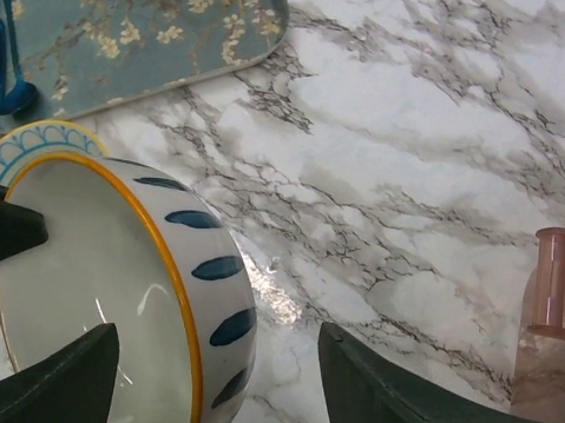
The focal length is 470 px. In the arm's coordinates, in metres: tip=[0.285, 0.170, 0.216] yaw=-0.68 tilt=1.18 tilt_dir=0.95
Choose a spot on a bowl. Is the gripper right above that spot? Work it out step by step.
Bowl: at (136, 256)
Spot straight below the gripper: (216, 334)
Gap right in the picture ≈ -0.035 m
Gap up in the picture ≈ 0.034 m
Picture right, in the arm's axes = (cos(yaw), sin(yaw)) = (cos(-0.68), sin(-0.68)) = (0.778, -0.629)
Picture up, in the arm's axes = (-sin(yaw), cos(yaw)) = (0.629, 0.778)
Move = gap right · picture right + gap up · picture up = -0.035 · (0.778, -0.629) + 0.034 · (0.629, 0.778) = (-0.006, 0.048) m
Goal = tip + move = (0.285, 0.170) + (-0.006, 0.048) = (0.279, 0.218) m
Distance to move = √((-0.006)² + 0.048²) = 0.048 m
Lined up (within 0.02 m)? 0.048 ≥ 0.02, so no
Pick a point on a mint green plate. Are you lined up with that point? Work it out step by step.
Mint green plate: at (99, 47)
Spot straight below the gripper: (216, 334)
Gap right in the picture ≈ -0.152 m
Gap up in the picture ≈ 0.315 m
Picture right, in the arm's axes = (cos(yaw), sin(yaw)) = (cos(-0.68), sin(-0.68)) = (0.778, -0.629)
Picture up, in the arm's axes = (-sin(yaw), cos(yaw)) = (0.629, 0.778)
Move = gap right · picture right + gap up · picture up = -0.152 · (0.778, -0.629) + 0.315 · (0.629, 0.778) = (0.080, 0.341) m
Goal = tip + move = (0.285, 0.170) + (0.080, 0.341) = (0.365, 0.511) m
Distance to move = √(0.080² + 0.341²) = 0.350 m
Lined up (within 0.02 m)? 0.350 ≥ 0.02, so no
